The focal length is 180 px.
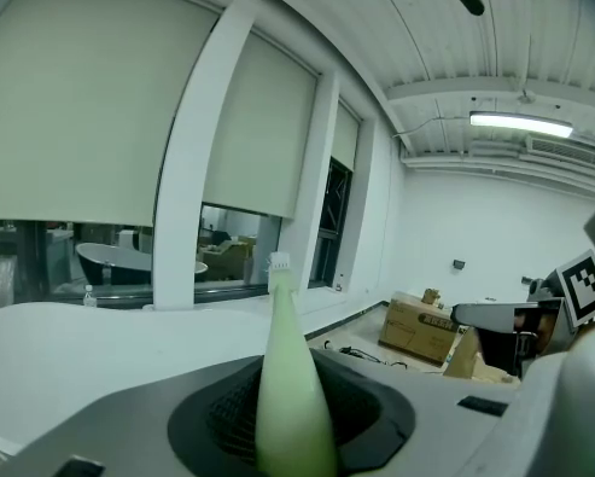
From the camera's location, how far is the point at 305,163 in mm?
1505

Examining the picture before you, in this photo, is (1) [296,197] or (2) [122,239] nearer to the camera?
(2) [122,239]

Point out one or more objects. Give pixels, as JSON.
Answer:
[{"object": "green handle", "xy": [293, 426]}]

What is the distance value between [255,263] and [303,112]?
1.376m

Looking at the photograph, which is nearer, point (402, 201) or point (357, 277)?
point (357, 277)

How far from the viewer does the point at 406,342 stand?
1.560 metres

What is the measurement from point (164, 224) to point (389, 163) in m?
2.714

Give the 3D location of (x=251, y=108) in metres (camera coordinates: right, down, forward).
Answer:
(-0.301, -0.898, 1.111)

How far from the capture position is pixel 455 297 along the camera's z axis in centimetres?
234.1

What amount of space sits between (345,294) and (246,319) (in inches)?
53.86

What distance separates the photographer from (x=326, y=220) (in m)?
2.140

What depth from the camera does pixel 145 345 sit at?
24.30 inches

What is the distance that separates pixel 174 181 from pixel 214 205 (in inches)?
13.05

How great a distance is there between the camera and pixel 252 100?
1107 millimetres

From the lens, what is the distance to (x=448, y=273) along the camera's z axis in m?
2.468

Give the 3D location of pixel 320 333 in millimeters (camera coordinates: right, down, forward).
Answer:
(248, 995, 1750)

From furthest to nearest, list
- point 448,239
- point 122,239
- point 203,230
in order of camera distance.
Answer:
point 448,239 → point 203,230 → point 122,239

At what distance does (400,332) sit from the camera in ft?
5.273
